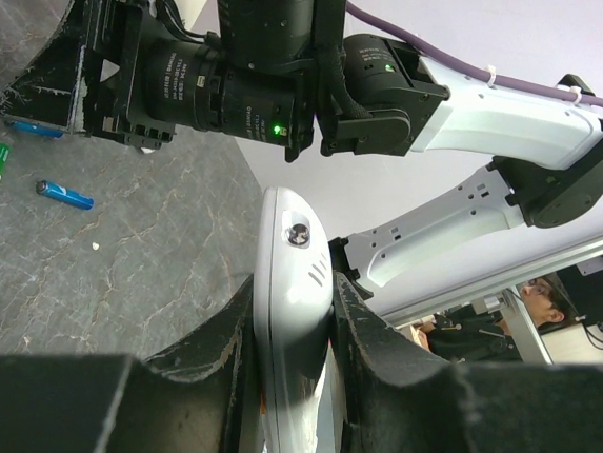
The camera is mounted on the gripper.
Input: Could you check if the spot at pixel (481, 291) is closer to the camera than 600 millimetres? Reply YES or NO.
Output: NO
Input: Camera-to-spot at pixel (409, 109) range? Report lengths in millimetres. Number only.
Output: 276
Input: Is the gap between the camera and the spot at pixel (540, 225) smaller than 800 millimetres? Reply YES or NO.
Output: YES
